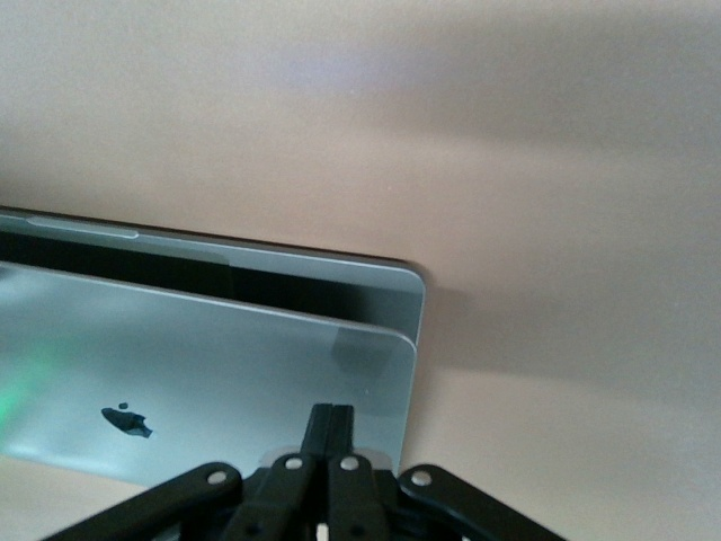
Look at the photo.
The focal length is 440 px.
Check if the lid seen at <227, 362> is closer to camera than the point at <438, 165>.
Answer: Nope
